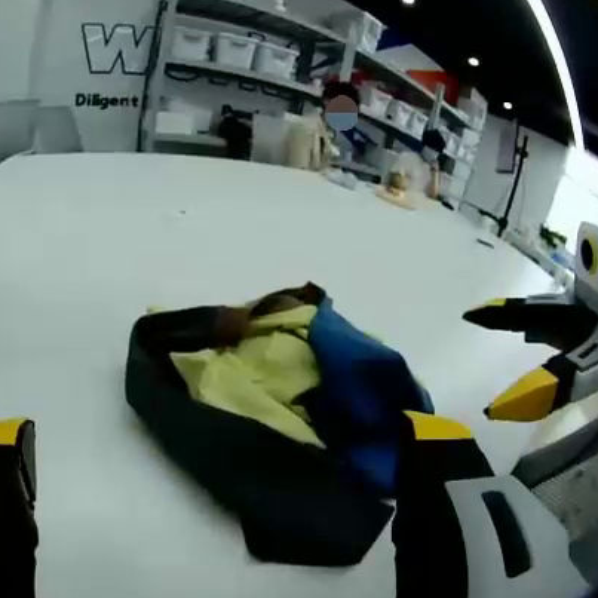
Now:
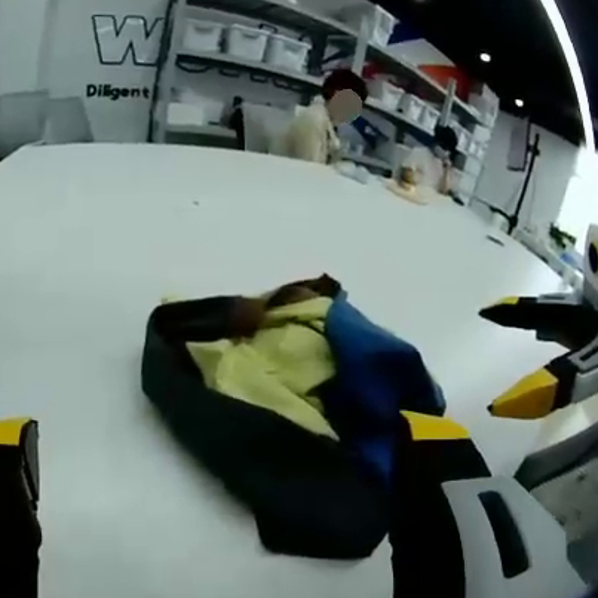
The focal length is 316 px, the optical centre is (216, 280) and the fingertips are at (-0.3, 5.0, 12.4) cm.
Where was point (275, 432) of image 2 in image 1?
[259, 441]
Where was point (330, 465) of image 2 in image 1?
[316, 473]
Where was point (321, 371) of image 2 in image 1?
[306, 380]
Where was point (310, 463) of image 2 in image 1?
[296, 472]
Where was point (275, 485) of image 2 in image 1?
[260, 494]
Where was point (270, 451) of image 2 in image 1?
[255, 460]
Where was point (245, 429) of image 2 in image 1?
[230, 439]
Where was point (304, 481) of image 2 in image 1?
[290, 489]
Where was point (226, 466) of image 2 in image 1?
[212, 477]
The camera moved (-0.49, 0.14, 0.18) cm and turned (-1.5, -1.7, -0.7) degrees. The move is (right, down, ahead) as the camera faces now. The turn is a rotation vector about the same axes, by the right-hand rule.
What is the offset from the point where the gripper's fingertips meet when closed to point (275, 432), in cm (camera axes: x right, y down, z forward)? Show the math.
In image 1: (259, 441)
Lens distortion: too large to triangulate
Depth by eye: about 16.0 cm
Right of the camera: about 3.3 cm
Down from the camera: about 8.5 cm
From the fingertips = (right, down, depth) - fingertips = (3.3, 8.5, 16.0) - (-0.3, 5.0, 12.4) = (3.6, 3.5, 3.6) cm
Is that point where the fingertips would close? no
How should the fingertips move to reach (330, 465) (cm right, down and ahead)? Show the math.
In image 1: (316, 473)
Lens distortion: too large to triangulate
Depth by eye: about 15.9 cm
Right of the camera: about 6.9 cm
Down from the camera: about 11.2 cm
From the fingertips = (right, down, depth) - fingertips = (6.9, 11.2, 15.9) - (-0.3, 5.0, 12.4) = (7.2, 6.2, 3.5) cm
Is that point where the fingertips would close? no
